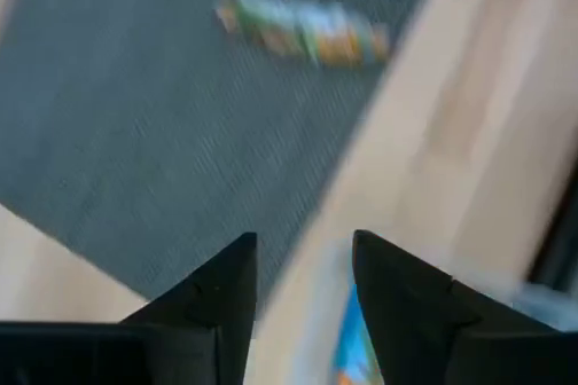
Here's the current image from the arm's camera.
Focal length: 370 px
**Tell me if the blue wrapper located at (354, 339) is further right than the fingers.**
yep

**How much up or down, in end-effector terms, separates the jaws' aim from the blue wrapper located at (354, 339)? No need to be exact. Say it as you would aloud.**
down fifteen centimetres

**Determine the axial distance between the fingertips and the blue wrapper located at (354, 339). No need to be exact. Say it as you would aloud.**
twelve centimetres

